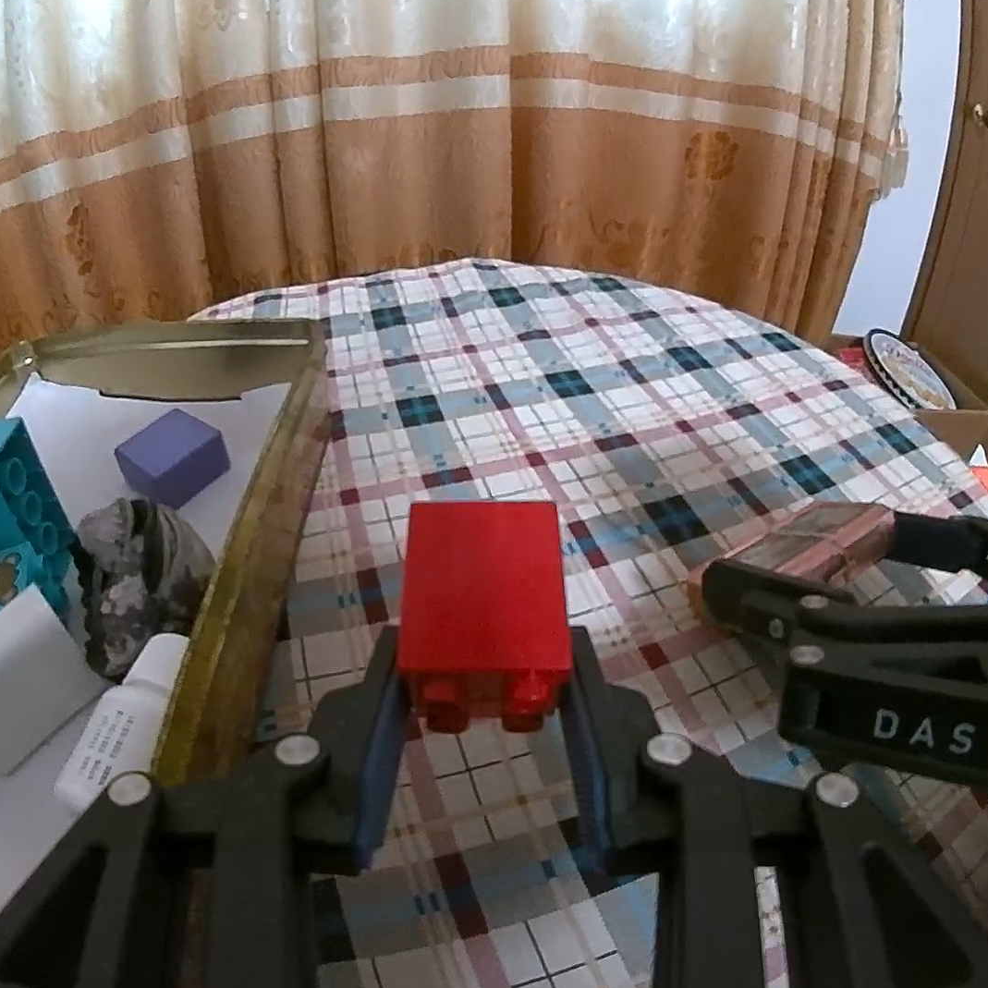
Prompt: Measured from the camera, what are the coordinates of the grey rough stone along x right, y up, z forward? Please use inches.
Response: (-3.9, -0.9, 5.6)

